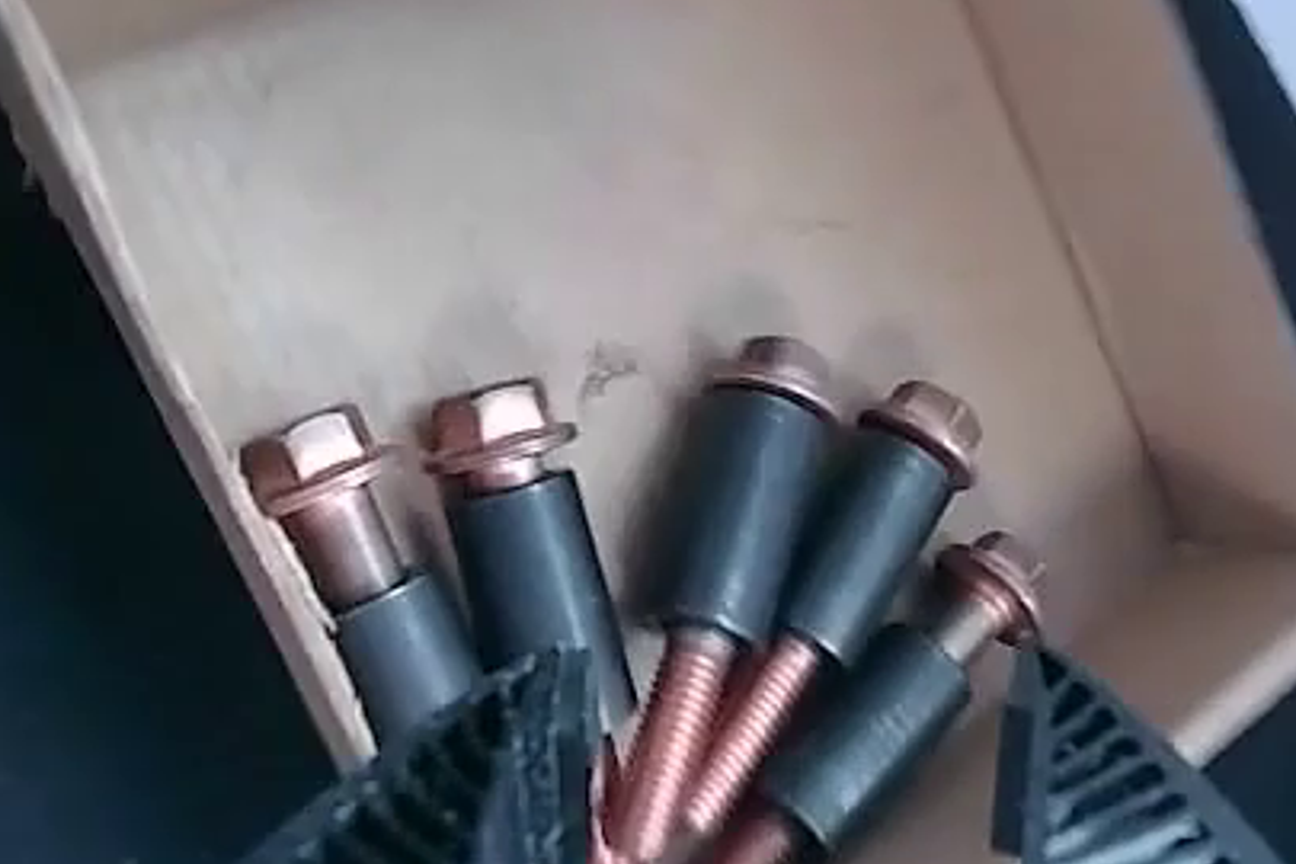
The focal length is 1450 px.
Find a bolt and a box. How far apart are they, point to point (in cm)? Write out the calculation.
Bolt: at (312, 472), depth ≈ 17.9 cm
Box: at (580, 72), depth ≈ 21.4 cm
Difference in the image plane ≈ 6.5 cm
Depth difference = 21.4 − 17.9 = 3.5 cm
Straight-line distance = √(difference in the image plane² + depth difference²) = √(6.5² + 3.5²) = 7.4 cm
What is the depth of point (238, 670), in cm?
19.4
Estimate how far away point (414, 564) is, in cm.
18.9
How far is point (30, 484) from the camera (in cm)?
18.4
